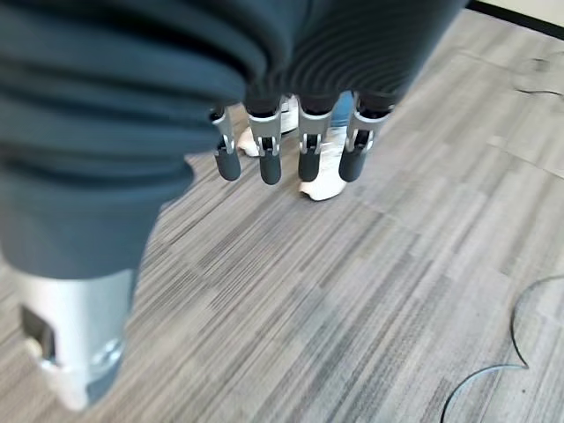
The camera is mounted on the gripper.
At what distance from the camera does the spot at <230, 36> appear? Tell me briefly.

About 6.8 cm.

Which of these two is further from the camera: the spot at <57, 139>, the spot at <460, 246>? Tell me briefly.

The spot at <460, 246> is further.

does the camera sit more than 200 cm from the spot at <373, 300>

No

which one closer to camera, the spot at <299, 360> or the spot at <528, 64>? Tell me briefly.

That would be the spot at <299, 360>.

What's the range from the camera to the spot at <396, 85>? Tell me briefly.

12.1 cm or so.

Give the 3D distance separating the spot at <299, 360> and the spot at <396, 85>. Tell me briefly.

About 59.2 cm.

